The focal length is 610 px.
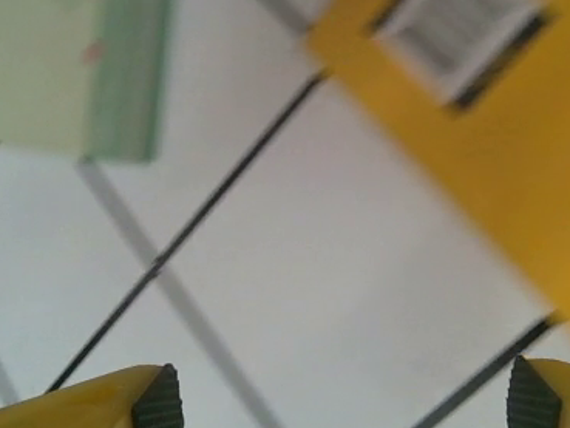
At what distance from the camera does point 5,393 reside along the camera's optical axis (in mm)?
274

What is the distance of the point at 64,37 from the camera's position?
234 mm

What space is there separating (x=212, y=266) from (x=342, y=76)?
82mm

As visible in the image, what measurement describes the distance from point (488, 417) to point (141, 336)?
128mm

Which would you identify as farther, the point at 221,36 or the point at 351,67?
the point at 221,36

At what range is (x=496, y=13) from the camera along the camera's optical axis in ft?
0.50

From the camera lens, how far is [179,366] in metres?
0.23

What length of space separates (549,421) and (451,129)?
0.10 metres

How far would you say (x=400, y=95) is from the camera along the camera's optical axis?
0.17 metres

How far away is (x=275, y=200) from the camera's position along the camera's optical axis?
20.4 centimetres

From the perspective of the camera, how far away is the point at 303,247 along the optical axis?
19.9 cm

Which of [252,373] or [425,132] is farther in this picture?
[252,373]

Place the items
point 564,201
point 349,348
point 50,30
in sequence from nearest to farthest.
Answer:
point 564,201 → point 349,348 → point 50,30

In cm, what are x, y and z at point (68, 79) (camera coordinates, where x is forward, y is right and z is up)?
(23.3, -8.1, 5.1)

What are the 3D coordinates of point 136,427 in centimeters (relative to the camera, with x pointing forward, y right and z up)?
(8.0, -1.8, -2.7)

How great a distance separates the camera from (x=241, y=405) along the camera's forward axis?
21.3cm

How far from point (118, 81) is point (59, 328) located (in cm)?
10.4

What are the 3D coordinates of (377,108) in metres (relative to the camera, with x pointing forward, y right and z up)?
(0.173, 0.027, 0.030)

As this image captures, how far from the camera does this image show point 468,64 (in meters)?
0.16

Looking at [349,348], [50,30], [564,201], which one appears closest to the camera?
[564,201]

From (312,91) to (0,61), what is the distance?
0.458ft

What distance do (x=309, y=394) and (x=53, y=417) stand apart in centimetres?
13.3

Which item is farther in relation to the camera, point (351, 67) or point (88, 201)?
point (88, 201)
